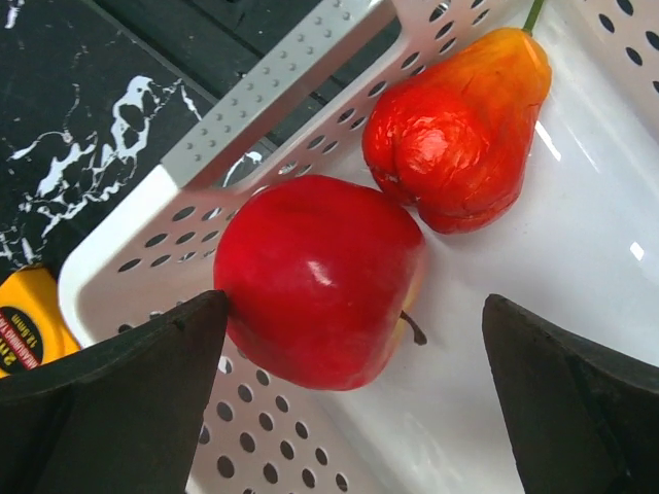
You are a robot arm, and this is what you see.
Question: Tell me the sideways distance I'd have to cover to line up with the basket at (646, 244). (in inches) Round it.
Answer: right 5 inches

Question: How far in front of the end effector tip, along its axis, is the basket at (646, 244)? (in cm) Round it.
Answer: 3 centimetres

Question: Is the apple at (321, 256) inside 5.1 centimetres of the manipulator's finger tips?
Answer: yes

